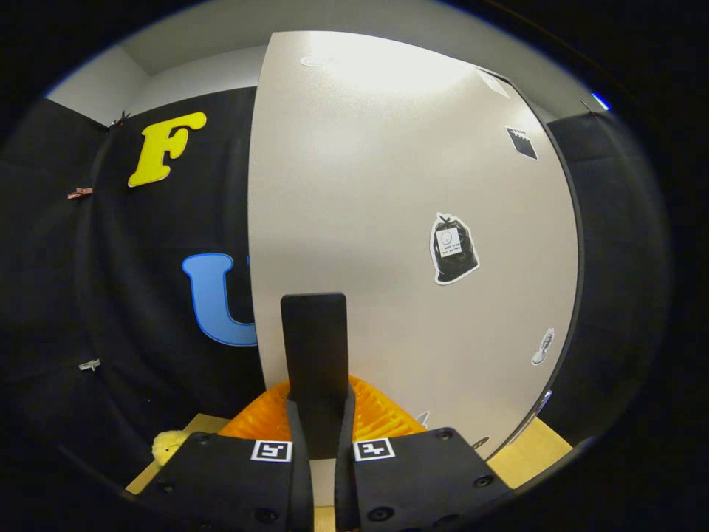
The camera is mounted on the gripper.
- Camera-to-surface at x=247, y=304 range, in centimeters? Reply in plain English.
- Measured from the camera, the surface at x=247, y=304 is 61.5cm away.
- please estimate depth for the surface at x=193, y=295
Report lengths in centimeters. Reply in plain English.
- Measured from the camera, the surface at x=193, y=295 is 57.6cm away.
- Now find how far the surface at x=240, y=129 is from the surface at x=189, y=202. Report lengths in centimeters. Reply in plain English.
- The actual distance between the surface at x=189, y=202 and the surface at x=240, y=129 is close to 34.1cm.
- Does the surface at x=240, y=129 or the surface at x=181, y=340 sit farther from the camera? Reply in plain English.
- Given the surface at x=240, y=129 and the surface at x=181, y=340, the farther one from the lens is the surface at x=240, y=129.
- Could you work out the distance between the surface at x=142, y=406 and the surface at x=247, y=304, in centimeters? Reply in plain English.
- The distance from the surface at x=142, y=406 to the surface at x=247, y=304 is 68.9cm.
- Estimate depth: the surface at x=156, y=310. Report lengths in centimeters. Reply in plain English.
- The distance from the camera to the surface at x=156, y=310 is 53.7cm.
